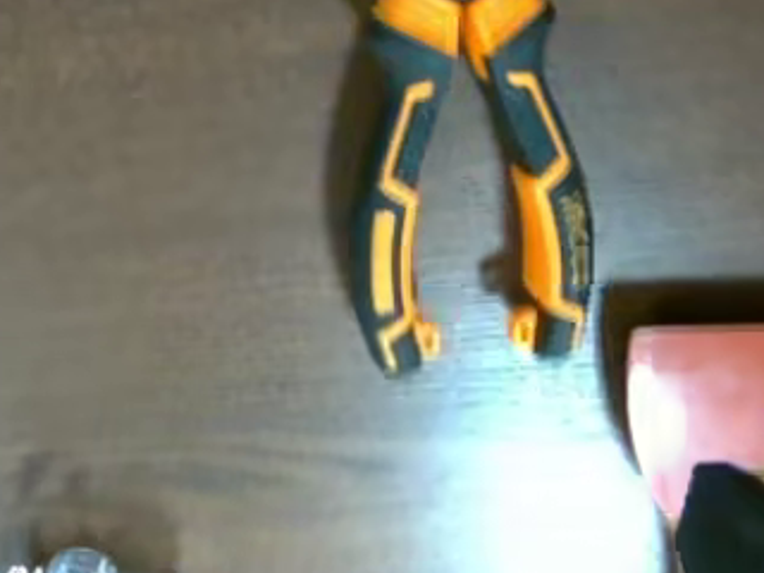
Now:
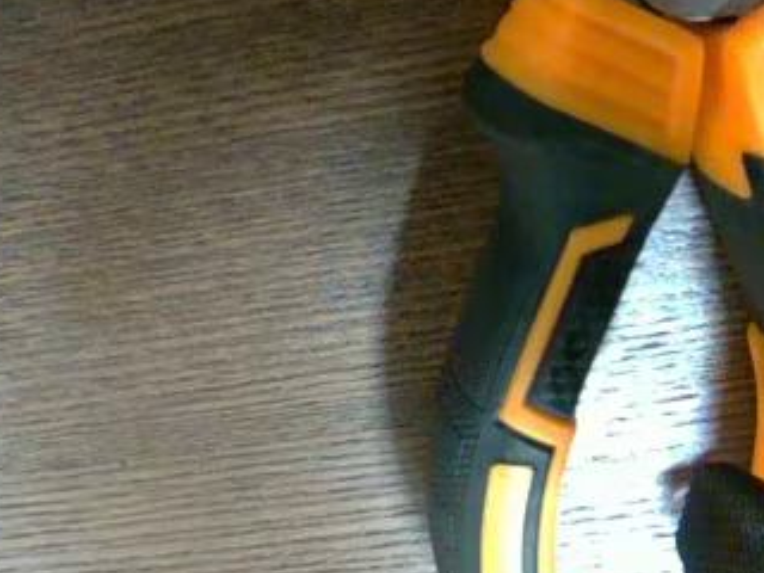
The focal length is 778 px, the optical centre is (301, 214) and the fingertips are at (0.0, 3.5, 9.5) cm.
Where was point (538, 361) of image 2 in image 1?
[397, 155]
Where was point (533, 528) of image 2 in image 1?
[397, 253]
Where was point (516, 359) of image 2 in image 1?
[386, 154]
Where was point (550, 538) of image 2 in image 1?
[406, 261]
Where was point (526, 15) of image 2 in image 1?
out of view
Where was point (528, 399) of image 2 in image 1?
[392, 176]
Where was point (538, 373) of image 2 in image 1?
[397, 161]
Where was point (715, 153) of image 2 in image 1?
[469, 55]
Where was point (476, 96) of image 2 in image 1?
[366, 28]
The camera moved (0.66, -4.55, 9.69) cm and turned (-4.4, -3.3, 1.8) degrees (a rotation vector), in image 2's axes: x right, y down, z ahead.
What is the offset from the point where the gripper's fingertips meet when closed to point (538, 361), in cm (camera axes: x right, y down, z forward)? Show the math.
In image 1: (397, 155)
Lens distortion: small
With the camera's turn undone = (397, 155) rotated by (4.4, 3.3, -1.8) degrees = (441, 90)
Disparity in y = 90 - 361 = -271 px
Pixels from centre = 90 - 214 = -124 px
Depth = (focal length · move down - pixels from centre · move ahead) / disparity = (778 · (-4.55) - (-124) · 9.69) / (-271) = (-3539.9 - (-1201.56)) / (-271) = -2338.34 / (-271) = 8.6 cm
Right of the camera = (x - centre x) · depth / focal length = (538 - 301) · 8.6 / 778 = 2.6 cm
Down from the camera = (y - centre y) · depth / focal length = (361 - 214) · 8.6 / 778 = 1.6 cm
Offset = (right, down, depth) - fingertips = (2.6, 1.6, 8.6) - (0.0, 3.5, 9.5) = (2.6, -1.9, -0.9) cm
Would the fingertips close on that exact spot? no
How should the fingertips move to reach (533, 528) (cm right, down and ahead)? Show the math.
In image 1: (397, 253)
Lens distortion: small
With the camera's turn undone = (397, 253) rotated by (4.4, 3.3, -1.8) degrees = (443, 190)
Disparity in y = 190 - 528 = -338 px
Pixels from centre = 190 - 214 = -24 px
Depth = (focal length · move down - pixels from centre · move ahead) / disparity = (778 · (-4.55) - (-24) · 9.69) / (-338) = (-3539.9 - (-232.56)) / (-338) = -3307.34 / (-338) = 9.8 cm
Right of the camera = (x - centre x) · depth / focal length = (533 - 301) · 9.8 / 778 = 2.9 cm
Down from the camera = (y - centre y) · depth / focal length = (528 - 214) · 9.8 / 778 = 4.0 cm
Offset = (right, down, depth) - fingertips = (2.9, 4.0, 9.8) - (0.0, 3.5, 9.5) = (2.9, 0.5, 0.3) cm
Would the fingertips close on that exact spot? maybe
